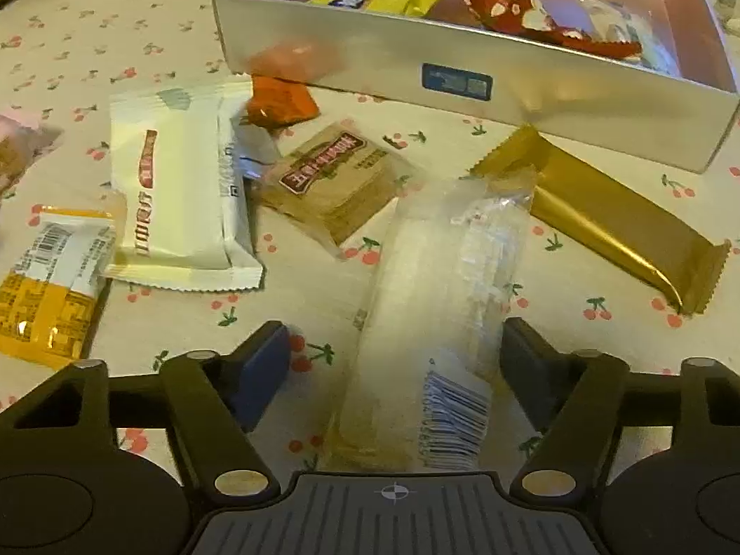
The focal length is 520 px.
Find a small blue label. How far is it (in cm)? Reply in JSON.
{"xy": [439, 78], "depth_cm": 22.6}
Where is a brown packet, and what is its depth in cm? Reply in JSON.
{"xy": [579, 202], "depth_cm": 19.0}
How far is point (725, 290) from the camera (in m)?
0.173
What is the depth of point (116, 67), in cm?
28.2
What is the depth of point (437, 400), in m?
0.123
